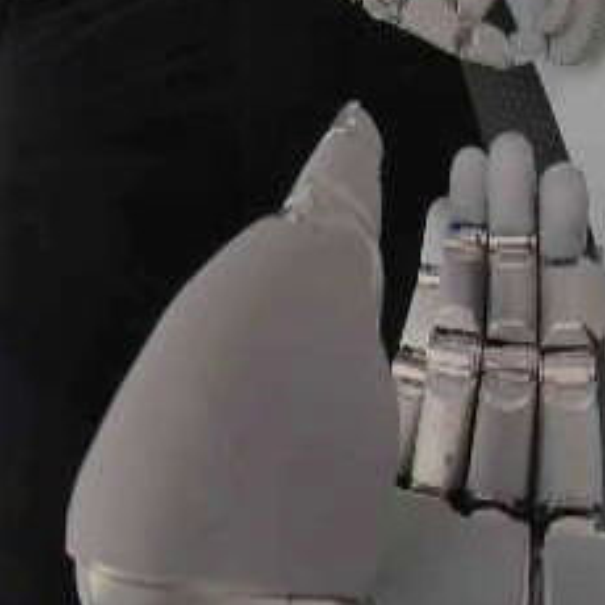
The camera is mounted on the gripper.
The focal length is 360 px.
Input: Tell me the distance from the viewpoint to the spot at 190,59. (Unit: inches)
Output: I'd say 36.2in.
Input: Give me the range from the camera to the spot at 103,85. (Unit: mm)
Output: About 975mm.
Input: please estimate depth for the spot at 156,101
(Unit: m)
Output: It's about 0.902m away.
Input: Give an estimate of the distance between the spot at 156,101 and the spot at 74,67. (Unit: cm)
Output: Around 48.4cm.
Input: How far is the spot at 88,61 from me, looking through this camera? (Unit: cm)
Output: Roughly 102.9cm from the viewpoint.
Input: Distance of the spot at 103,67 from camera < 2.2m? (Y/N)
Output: Y.
